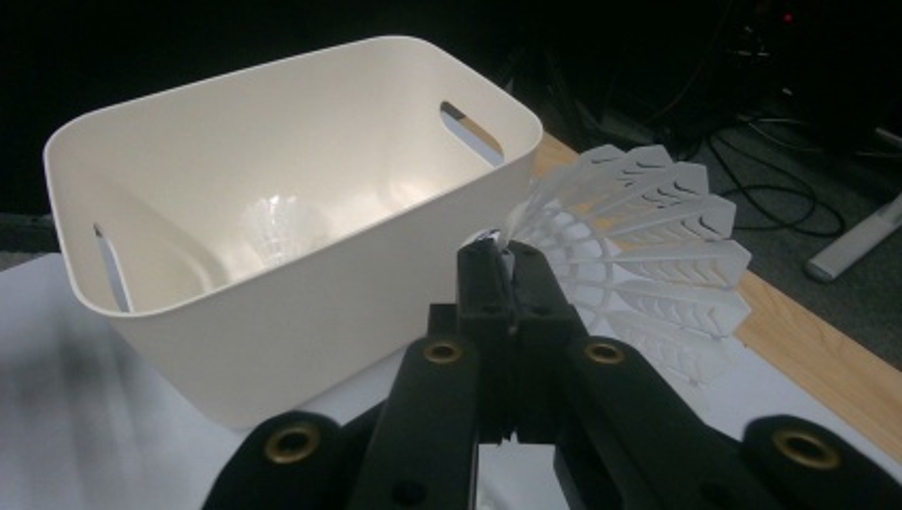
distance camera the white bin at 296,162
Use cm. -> 38.7 centimetres
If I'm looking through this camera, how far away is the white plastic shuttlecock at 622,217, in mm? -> 160 millimetres
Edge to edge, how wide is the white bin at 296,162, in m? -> 0.229 metres
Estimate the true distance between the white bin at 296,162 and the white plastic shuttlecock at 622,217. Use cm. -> 30.2 centimetres
